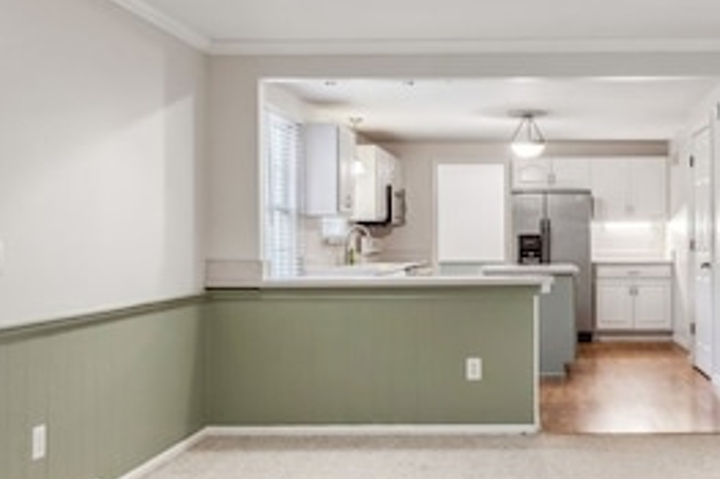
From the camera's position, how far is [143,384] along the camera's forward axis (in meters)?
4.31

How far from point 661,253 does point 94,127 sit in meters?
6.64

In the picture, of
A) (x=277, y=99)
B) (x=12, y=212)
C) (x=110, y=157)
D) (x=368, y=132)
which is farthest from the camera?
(x=368, y=132)

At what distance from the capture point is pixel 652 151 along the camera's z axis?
868 centimetres

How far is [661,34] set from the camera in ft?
14.3

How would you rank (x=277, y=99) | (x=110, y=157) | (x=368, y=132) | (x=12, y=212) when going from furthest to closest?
(x=368, y=132)
(x=277, y=99)
(x=110, y=157)
(x=12, y=212)

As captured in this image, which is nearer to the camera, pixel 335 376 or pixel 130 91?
pixel 130 91

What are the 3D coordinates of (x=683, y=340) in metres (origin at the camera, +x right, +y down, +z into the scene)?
(3.43, 1.09, 8.02)

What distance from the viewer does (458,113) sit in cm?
726

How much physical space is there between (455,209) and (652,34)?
15.5ft

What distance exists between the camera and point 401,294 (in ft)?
16.1

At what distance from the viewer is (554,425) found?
16.2 ft

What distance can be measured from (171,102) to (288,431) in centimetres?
200

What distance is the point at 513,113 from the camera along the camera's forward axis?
714 centimetres

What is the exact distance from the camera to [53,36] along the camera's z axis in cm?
355

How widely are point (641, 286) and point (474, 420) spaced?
14.9 ft

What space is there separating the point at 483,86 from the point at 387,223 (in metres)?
2.84

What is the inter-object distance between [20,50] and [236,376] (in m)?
2.37

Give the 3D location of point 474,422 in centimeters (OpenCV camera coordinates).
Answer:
(71, 111, 481)

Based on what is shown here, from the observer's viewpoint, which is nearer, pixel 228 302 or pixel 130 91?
pixel 130 91

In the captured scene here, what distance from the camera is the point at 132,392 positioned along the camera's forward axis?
420cm

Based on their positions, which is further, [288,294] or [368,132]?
[368,132]

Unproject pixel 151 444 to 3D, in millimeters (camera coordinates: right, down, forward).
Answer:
(-1004, 1041, 4398)
